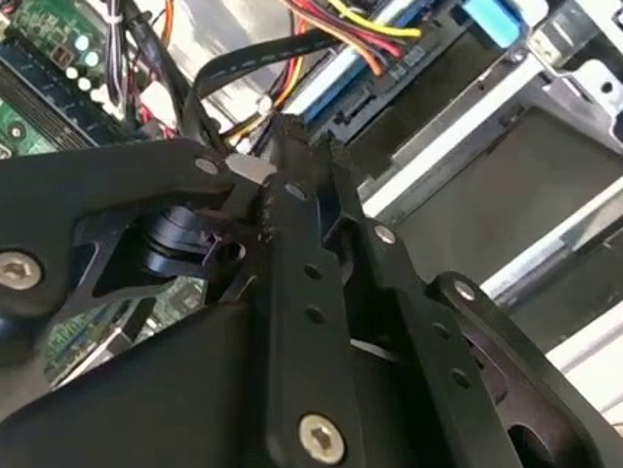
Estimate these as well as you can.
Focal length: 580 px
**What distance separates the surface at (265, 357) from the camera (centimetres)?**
7.3

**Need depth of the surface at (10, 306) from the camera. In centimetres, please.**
6.3

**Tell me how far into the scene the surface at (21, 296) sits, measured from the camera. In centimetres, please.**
6.5

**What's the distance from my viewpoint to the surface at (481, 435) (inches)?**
3.1

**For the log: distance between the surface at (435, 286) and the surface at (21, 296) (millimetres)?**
79

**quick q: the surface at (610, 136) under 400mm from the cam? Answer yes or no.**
yes

